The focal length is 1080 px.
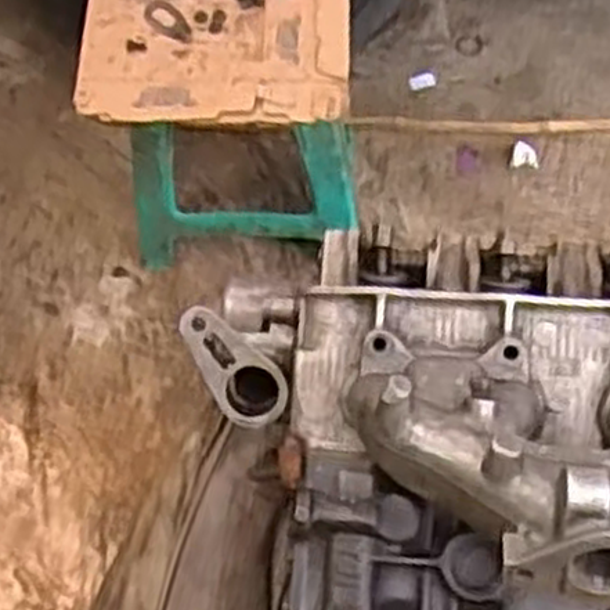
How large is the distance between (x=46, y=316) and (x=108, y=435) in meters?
0.203

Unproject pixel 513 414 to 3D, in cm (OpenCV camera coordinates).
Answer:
(10.6, 5.5, 55.0)

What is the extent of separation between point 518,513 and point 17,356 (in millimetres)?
1087

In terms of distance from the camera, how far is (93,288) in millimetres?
1531

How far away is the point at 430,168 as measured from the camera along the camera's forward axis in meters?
1.619

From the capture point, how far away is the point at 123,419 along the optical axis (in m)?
1.448

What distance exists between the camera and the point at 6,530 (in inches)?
53.83

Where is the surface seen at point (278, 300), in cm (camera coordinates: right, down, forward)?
(-1.6, -0.2, 64.3)

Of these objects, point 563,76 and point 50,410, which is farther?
point 563,76

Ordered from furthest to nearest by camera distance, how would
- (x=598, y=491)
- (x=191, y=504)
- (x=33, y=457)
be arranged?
(x=33, y=457) > (x=191, y=504) > (x=598, y=491)

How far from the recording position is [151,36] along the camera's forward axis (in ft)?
3.790

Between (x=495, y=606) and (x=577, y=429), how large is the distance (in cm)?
10.8

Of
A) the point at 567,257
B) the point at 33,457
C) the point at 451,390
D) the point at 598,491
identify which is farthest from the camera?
the point at 33,457

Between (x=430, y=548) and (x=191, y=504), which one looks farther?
(x=191, y=504)

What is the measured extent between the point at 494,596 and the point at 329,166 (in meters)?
0.825

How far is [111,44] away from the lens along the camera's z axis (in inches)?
45.17

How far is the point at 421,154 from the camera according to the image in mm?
1629

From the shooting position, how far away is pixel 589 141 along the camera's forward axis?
162.3 centimetres

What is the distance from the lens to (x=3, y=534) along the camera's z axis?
4.476 ft

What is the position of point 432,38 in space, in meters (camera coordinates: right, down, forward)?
(0.191, -0.402, 1.630)

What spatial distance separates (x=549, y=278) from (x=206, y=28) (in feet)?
2.092

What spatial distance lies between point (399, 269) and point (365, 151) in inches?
39.83
